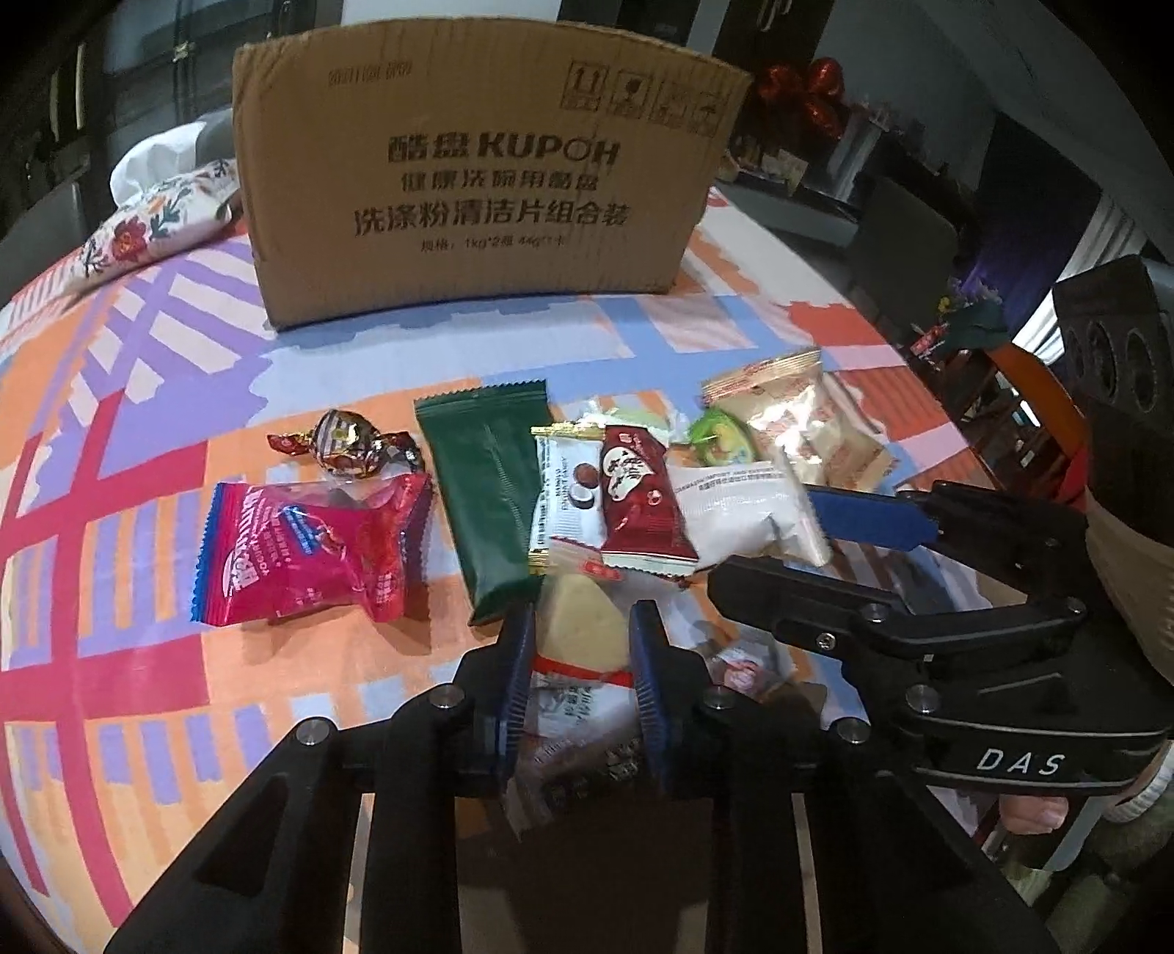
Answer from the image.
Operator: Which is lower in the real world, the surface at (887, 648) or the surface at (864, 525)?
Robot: The surface at (864, 525) is lower.
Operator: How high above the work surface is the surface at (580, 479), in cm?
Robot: Its height is 1.9 cm.
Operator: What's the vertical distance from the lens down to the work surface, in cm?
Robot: It's 13.8 cm up.
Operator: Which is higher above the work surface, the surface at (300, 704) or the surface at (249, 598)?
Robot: The surface at (249, 598) is higher.
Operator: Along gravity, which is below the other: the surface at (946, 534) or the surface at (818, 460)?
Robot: The surface at (818, 460) is lower.
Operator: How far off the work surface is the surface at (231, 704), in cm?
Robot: Its height is 0.0 cm.
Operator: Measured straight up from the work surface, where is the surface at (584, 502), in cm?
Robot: Its height is 1.9 cm.
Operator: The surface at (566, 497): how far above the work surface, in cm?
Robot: It's 1.9 cm up.
